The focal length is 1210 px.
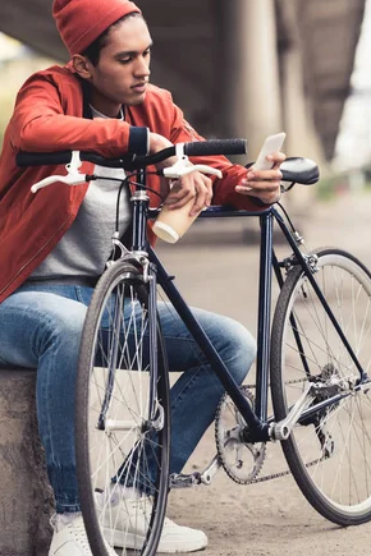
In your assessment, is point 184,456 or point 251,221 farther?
point 251,221

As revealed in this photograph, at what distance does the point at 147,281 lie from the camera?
339 centimetres

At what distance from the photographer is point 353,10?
30.9 meters

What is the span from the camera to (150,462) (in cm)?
356

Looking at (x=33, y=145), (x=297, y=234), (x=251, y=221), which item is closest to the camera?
(x=33, y=145)

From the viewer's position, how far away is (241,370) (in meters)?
3.74

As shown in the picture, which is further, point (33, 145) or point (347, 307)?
point (347, 307)

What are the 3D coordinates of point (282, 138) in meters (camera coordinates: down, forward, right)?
(-0.38, 3.31, 0.26)

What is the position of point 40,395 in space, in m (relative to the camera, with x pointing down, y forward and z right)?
(0.33, 3.41, -0.41)

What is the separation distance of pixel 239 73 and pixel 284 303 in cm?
1397

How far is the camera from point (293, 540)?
3.76m

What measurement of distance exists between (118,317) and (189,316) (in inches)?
13.0

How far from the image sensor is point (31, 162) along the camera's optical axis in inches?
128

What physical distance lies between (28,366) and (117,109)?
2.68 feet

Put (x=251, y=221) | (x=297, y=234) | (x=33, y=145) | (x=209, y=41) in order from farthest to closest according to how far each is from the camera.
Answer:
(x=209, y=41) > (x=251, y=221) > (x=297, y=234) > (x=33, y=145)

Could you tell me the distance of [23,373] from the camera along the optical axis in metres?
3.65

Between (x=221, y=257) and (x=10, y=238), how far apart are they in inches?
472

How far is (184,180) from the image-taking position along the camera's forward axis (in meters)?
3.33

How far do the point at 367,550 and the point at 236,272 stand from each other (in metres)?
9.19

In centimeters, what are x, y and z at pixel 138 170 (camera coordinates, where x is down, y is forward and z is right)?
(-30, 344, -13)

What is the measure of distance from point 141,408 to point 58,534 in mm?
430

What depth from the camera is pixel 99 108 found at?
365 cm
